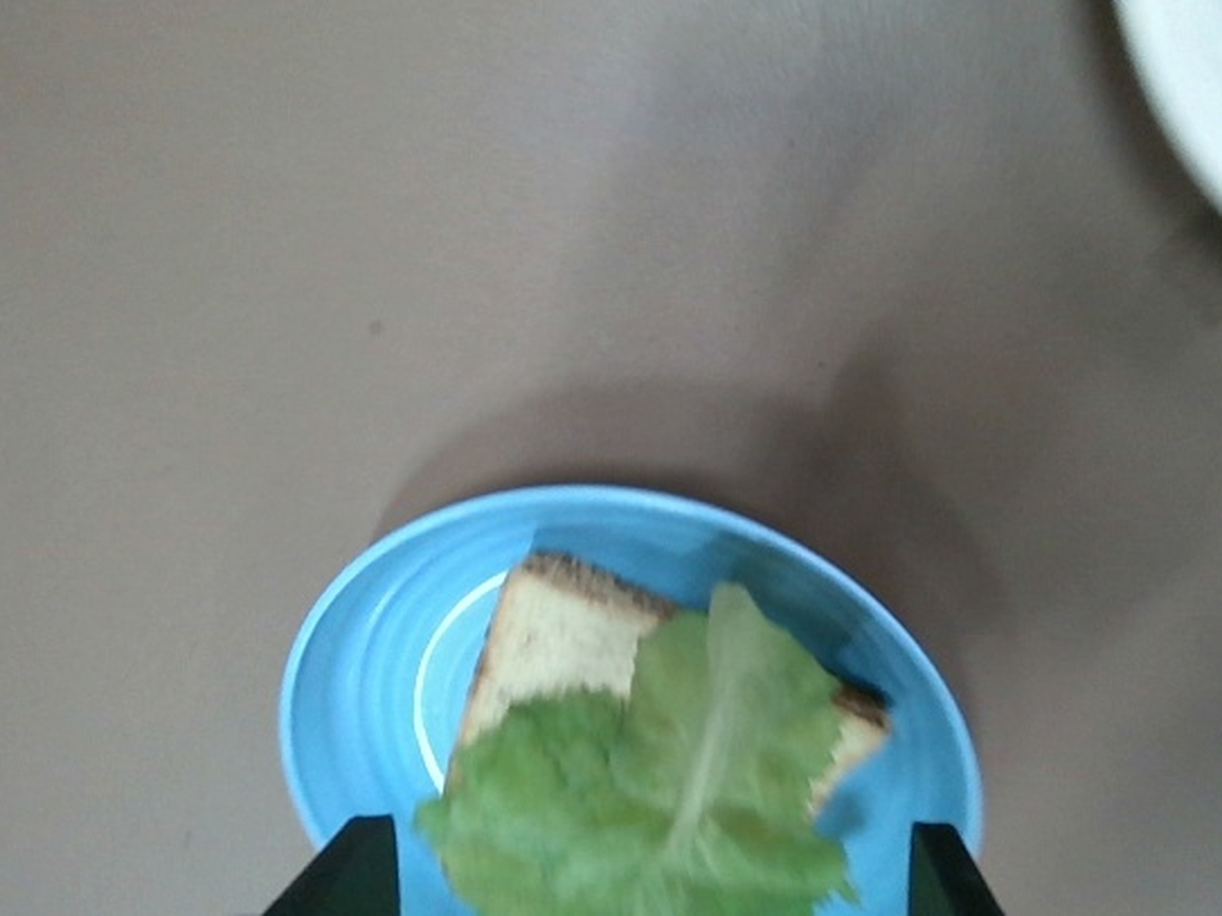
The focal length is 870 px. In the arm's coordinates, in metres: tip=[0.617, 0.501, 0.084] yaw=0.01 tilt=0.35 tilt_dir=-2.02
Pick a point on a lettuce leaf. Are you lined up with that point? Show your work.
Lettuce leaf: at (667, 836)
Spot straight below the gripper: (686, 749)
Error right in the picture ≈ -0.003 m
Error up in the picture ≈ -0.017 m
Picture right, in the arm's axes = (cos(yaw), sin(yaw)) = (cos(0.01), sin(0.01)) = (1.000, 0.010)
Picture up, in the arm's axes = (-sin(yaw), cos(yaw)) = (-0.010, 1.000)
Move = error right × picture right + error up × picture up = -0.003 × (1.000, 0.010) + (-0.017) × (-0.010, 1.000) = (-0.003, -0.017) m
Goal = tip + move = (0.617, 0.501) + (-0.003, -0.017) = (0.614, 0.484) m
Length of the move = √((-0.003)² + (-0.017)²) = 0.017 m
Lined up (within 0.02 m)? 0.017 < 0.02, so yes
